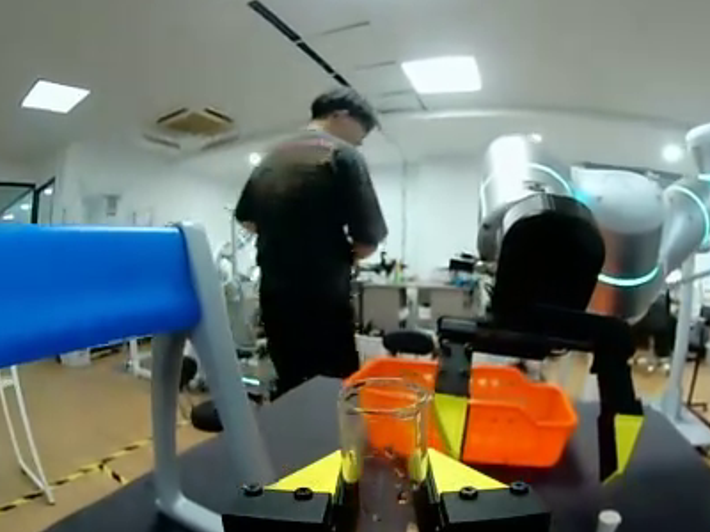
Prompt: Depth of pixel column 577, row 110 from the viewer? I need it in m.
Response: 3.13

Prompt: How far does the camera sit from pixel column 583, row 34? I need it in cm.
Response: 191

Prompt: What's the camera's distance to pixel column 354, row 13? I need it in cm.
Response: 210

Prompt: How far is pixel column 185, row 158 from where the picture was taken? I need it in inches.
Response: 187

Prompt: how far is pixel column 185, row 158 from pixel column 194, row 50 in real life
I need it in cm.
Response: 263

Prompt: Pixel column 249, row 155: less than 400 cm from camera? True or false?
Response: False

